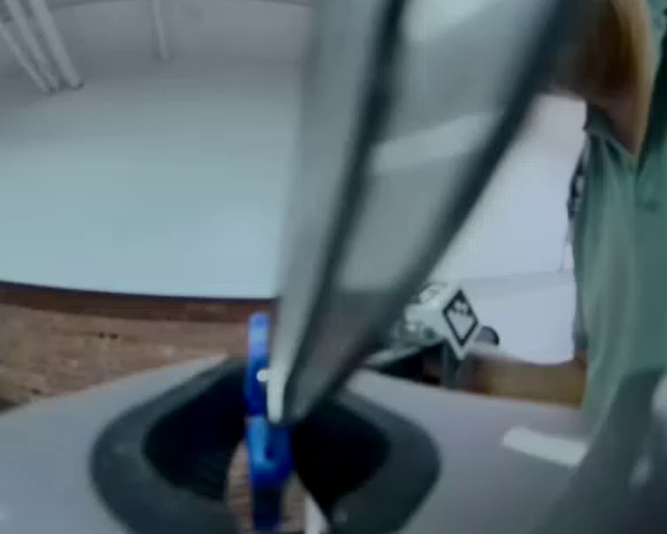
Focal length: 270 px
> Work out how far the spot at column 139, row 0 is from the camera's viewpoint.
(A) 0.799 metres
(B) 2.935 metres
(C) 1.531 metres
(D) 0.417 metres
A
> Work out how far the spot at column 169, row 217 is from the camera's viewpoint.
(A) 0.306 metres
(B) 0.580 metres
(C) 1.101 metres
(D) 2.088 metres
C
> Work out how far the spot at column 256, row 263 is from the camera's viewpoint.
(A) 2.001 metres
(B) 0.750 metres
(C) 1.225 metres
C
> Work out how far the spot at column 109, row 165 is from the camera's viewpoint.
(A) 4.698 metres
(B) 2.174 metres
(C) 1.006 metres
C
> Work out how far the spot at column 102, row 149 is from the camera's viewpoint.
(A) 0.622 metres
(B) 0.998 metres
B
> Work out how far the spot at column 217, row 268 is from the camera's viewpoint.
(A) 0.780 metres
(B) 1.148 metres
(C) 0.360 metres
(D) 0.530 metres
B
